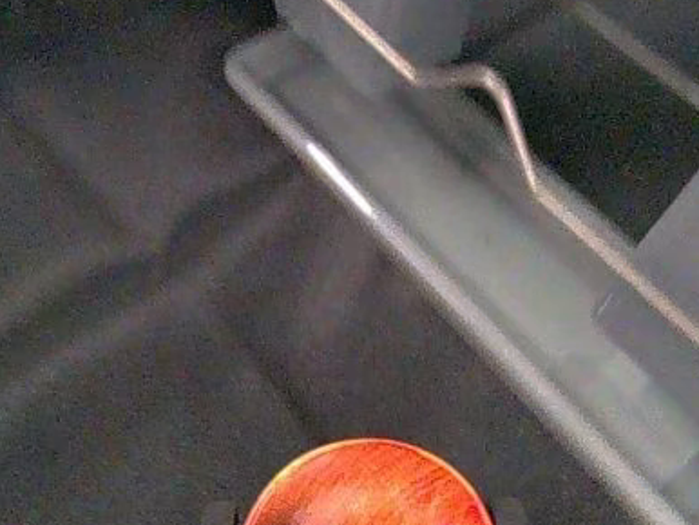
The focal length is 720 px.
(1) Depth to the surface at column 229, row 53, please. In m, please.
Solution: 0.30 meters
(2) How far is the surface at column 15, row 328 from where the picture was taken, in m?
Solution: 0.23 meters
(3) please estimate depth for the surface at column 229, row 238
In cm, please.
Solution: 26 centimeters
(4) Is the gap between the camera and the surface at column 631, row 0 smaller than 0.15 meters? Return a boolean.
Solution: false
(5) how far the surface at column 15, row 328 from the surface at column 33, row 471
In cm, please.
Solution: 5 centimeters
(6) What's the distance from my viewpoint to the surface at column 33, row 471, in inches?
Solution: 8 inches
